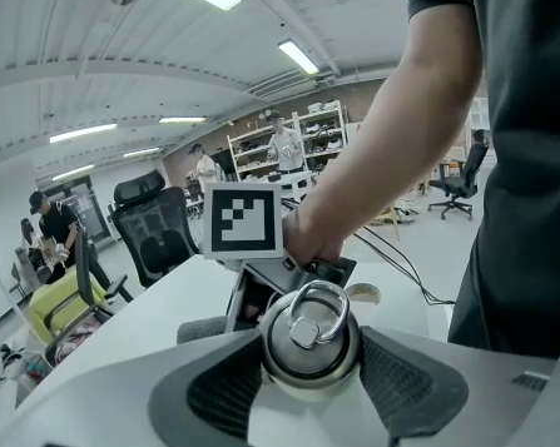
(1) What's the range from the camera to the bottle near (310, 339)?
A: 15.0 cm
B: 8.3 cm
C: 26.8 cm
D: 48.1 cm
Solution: B
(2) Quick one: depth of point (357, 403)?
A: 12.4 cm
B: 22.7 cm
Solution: A
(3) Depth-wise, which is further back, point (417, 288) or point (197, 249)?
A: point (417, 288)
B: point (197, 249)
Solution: B
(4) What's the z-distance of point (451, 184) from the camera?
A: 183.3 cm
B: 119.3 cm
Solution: A
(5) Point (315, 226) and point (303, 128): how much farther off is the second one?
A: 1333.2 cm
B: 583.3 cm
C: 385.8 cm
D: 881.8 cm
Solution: C
